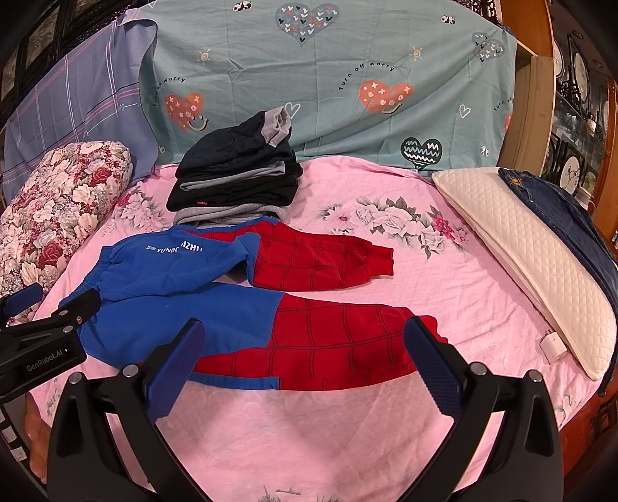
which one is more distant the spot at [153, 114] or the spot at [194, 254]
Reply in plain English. The more distant is the spot at [153, 114].
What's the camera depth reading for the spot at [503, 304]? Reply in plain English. I'd say 33.1 cm.
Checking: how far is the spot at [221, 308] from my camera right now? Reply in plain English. Roughly 31.7 cm from the viewpoint.
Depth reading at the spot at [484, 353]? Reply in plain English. Its depth is about 25.6 cm.
